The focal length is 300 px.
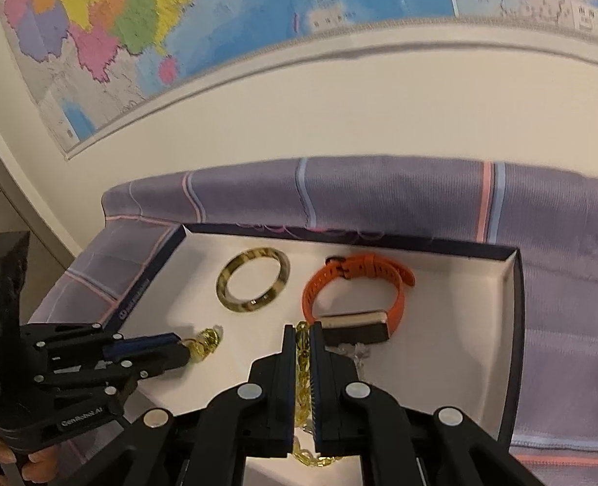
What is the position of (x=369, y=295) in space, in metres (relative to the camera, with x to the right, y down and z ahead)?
(0.047, 0.035, 0.195)

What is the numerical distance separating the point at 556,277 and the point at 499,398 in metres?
0.103

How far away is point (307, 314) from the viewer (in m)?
0.181

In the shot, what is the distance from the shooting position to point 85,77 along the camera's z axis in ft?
1.044

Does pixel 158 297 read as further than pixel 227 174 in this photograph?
No

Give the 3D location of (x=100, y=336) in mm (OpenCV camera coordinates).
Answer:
(-145, 66, 175)

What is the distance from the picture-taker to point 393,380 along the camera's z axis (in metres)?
0.150

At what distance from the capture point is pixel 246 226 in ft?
0.827

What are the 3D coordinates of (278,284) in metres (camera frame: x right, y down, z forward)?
(-0.015, 0.031, 0.223)

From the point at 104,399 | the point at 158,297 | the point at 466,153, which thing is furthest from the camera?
the point at 158,297

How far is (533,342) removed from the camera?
0.426 feet

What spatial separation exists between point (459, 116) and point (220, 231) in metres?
0.229

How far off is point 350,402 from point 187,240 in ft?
0.880

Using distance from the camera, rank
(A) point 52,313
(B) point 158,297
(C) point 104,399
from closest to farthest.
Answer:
(C) point 104,399 → (B) point 158,297 → (A) point 52,313

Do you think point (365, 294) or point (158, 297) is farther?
point (158, 297)

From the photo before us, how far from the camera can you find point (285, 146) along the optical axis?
28.5 centimetres

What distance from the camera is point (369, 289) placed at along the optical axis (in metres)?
0.197

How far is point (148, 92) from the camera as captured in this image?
30.0cm

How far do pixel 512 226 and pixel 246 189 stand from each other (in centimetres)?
26.1

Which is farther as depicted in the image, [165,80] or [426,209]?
[165,80]

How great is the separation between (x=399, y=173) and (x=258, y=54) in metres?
0.158

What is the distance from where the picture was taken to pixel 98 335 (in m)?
0.175

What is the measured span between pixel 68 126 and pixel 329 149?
1.788 feet
